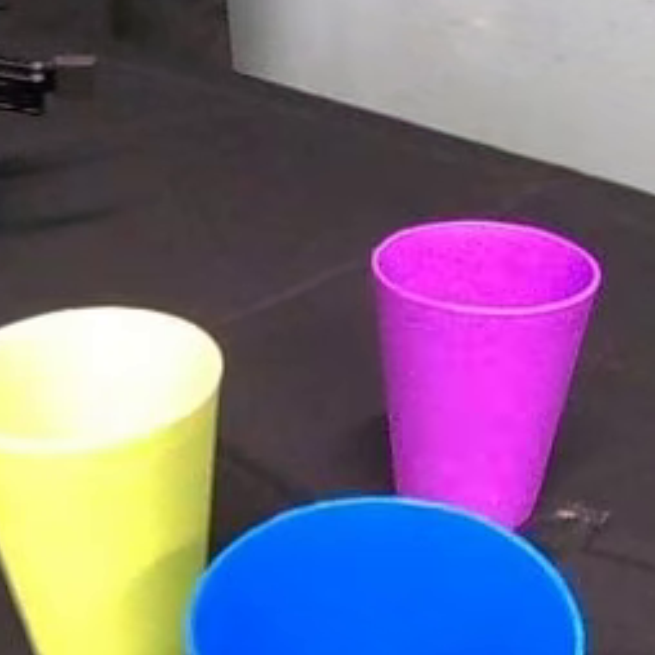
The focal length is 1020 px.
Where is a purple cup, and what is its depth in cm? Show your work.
Location: (455, 442)
Edges: (379, 335), (565, 390)
Size in pixels = sqrt((565 - 379)**2 + (390 - 335)**2) = 194 px
True size ~ 5.4 cm
Depth = focal length * true size / size in pixels = 1020 * 5.4 / 194 = 28.4 cm
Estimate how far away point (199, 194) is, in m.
0.57
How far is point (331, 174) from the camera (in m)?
0.60
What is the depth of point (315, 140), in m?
0.66
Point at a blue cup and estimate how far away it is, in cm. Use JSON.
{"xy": [385, 643], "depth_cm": 19.0}
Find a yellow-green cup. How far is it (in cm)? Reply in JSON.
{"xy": [76, 411], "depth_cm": 26.4}
